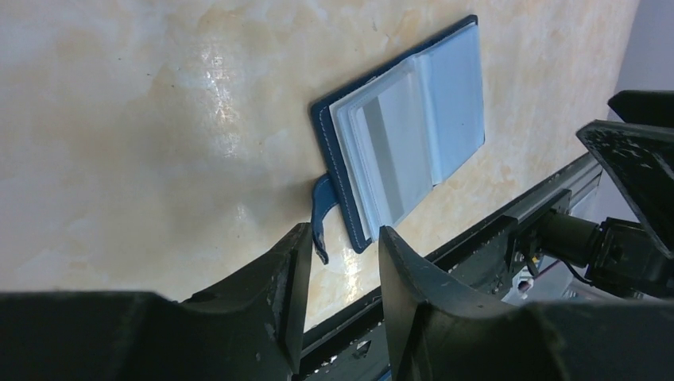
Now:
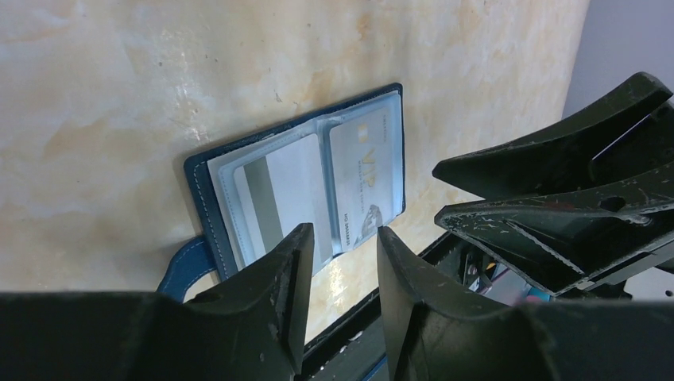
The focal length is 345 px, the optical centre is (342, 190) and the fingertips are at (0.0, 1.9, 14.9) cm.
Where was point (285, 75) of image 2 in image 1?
[382, 5]
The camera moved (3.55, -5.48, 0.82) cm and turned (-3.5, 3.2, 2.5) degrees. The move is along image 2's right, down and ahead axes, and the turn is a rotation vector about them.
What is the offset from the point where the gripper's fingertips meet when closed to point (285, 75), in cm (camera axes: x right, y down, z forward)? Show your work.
In image 1: (382, 5)
Lens distortion: small
Corrected for the turn = (382, 5) rotated by (3.5, -3.2, -2.5) degrees = (355, -23)
Shift in y = -23 − 75 = -98 px
Pixels from centre = -23 − 190 = -213 px
Depth = (focal length × move down − pixels from centre × move ahead) / shift = (345 × (-5.48) − (-213) × 0.82) / (-98) = (-1890.6 − (-174.66)) / (-98) = -1715.94 / (-98) = 17.5 cm
Right of the camera = (x − centre x) × depth / focal length = (285 − 342) × 17.5 / 345 = -2.9 cm
Down from the camera = (y − centre y) × depth / focal length = (75 − 190) × 17.5 / 345 = -5.8 cm
From the fingertips = (right, down, depth) − fingertips = (-2.9, -5.8, 17.5) − (0.0, 1.9, 14.9) = (-2.9, -7.7, 2.6) cm
Would closing now pinch that exact spot? no
